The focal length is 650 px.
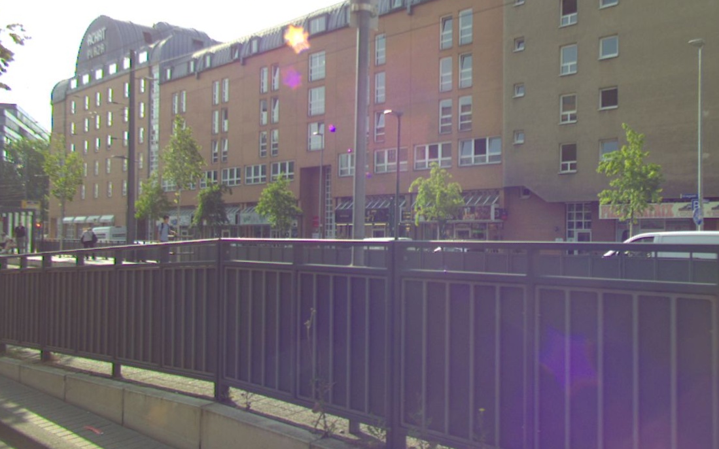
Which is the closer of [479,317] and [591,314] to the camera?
[591,314]

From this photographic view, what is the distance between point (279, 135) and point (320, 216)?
1431 centimetres

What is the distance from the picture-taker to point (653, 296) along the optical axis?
14.6 m

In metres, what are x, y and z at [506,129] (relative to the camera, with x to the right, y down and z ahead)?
(8.83, -5.54, 38.53)

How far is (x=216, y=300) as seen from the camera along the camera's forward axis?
16401 millimetres

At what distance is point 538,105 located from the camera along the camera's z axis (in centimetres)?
3697

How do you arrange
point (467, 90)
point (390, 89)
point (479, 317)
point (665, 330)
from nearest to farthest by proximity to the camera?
point (665, 330)
point (479, 317)
point (467, 90)
point (390, 89)

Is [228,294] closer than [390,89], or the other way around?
[228,294]

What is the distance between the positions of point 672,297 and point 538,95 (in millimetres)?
24623

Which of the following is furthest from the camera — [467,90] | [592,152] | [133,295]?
[467,90]

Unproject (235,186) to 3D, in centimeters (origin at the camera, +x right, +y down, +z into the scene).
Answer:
(-1136, -342, 6092)

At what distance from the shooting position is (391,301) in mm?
14978

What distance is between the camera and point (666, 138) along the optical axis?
1249 inches

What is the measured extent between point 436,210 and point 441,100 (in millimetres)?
11411

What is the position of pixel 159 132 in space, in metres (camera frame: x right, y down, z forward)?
(-21.11, -9.51, 70.92)

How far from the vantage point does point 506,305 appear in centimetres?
1275

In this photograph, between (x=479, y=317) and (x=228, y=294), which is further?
(x=228, y=294)

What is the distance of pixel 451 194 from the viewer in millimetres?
34993

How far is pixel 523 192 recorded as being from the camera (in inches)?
1559

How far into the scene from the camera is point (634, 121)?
3287 centimetres

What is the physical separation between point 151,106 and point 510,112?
1865 inches

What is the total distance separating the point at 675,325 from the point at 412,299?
18.3ft

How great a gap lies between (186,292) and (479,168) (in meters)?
25.7
